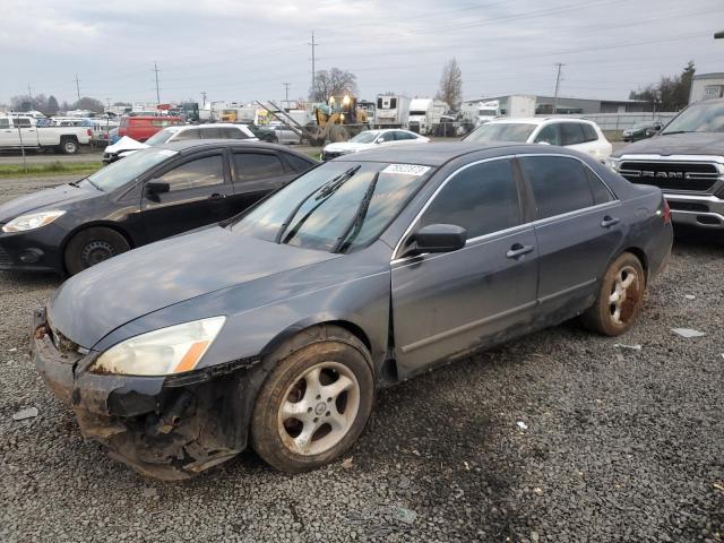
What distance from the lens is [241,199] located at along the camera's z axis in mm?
6676

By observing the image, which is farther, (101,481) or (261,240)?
(261,240)

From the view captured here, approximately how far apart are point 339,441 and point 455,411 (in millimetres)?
890

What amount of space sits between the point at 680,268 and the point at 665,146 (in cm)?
194

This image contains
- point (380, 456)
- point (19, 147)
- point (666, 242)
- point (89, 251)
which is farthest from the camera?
point (19, 147)

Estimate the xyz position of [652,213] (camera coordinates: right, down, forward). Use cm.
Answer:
(247, -50, 471)

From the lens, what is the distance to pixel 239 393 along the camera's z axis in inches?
101

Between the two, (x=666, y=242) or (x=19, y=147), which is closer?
(x=666, y=242)

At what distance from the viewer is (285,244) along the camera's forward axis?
11.1 feet

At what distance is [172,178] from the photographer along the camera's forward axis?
21.0ft

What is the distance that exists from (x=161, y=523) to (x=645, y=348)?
3.72 metres

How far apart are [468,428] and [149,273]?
2059mm

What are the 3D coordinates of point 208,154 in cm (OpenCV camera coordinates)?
(-185, -141, 666)

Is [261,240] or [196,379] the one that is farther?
[261,240]

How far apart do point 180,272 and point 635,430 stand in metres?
2.78

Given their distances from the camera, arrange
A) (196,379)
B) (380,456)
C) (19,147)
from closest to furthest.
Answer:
(196,379), (380,456), (19,147)

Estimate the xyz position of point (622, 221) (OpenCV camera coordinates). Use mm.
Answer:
(2081, -402, 4410)

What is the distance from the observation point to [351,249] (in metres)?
3.14

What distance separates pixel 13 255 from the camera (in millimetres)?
5723

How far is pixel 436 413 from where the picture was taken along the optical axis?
343cm

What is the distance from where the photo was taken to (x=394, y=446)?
3090mm

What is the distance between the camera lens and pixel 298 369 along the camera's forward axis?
105 inches

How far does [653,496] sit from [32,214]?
6037 mm
